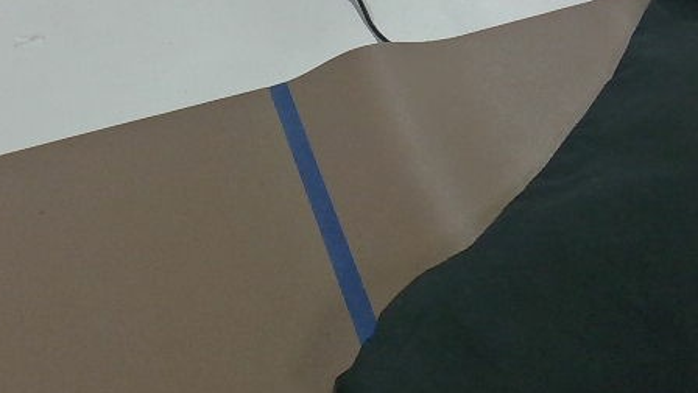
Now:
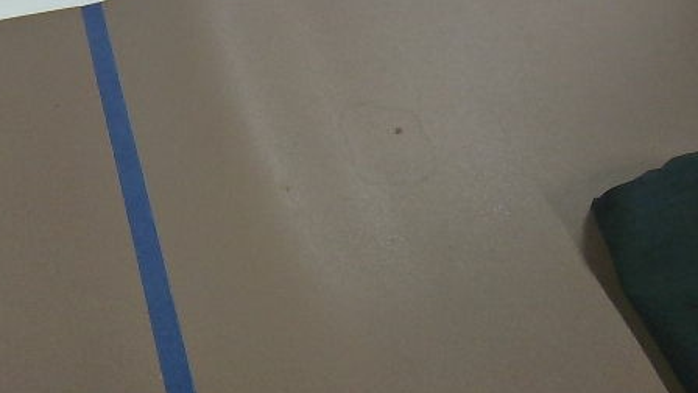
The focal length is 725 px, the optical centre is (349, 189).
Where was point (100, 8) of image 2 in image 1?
[287, 88]
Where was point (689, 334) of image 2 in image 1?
out of view
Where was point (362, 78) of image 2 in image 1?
[540, 144]
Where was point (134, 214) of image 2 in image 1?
[347, 287]
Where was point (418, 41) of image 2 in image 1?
[589, 103]
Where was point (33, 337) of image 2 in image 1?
out of view
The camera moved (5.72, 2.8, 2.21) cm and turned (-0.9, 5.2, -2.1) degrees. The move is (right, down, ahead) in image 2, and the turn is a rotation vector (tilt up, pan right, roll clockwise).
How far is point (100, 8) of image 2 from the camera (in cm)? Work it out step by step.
Same point in image 1: (287, 88)
Lens distortion: small
Without the rotation = (287, 88) rotated by (0.9, -5.2, 2.1) degrees = (224, 72)
Shift in x = 224 - 100 = 124 px
Pixels from centre = 224 - 349 = -125 px
Depth = (focal length · move right - pixels from centre · move ahead) / shift = (725 · 5.72 - (-125) · 2.21) / 124 = (4147 - (-276.25)) / 124 = 4423.25 / 124 = 35.7 cm
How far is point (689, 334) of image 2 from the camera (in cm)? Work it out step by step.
Same point in image 1: out of view, so can't triangulate
Depth ≈ 28.4 cm
